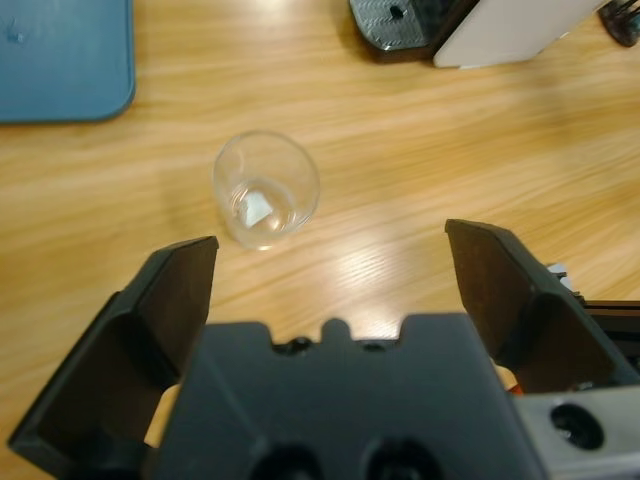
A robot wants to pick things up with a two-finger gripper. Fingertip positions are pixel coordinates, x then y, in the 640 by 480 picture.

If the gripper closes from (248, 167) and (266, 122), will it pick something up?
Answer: Yes

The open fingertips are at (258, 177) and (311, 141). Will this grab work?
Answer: Yes

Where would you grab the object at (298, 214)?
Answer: [[200, 173], [310, 146]]

